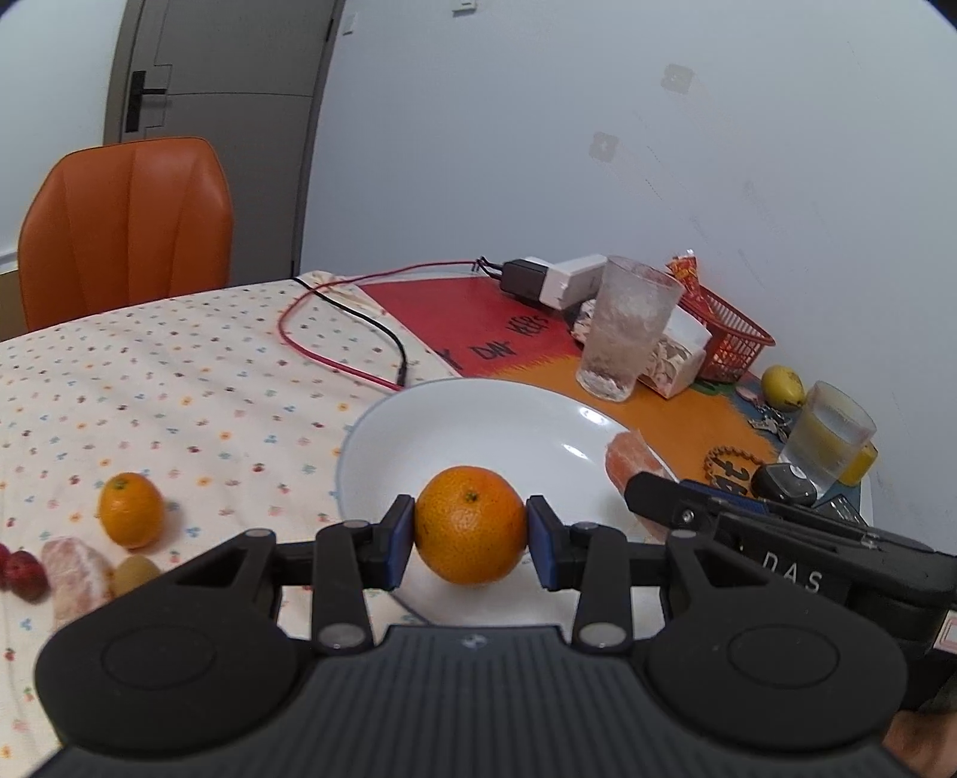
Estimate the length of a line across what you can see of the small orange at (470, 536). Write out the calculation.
Physical size ~ 3.9 cm
Edges: (470, 466), (470, 584)
Size in the image = 584 - 466 = 118 px
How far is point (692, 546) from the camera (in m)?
0.09
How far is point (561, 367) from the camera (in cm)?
46.5
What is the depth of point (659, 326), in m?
0.38
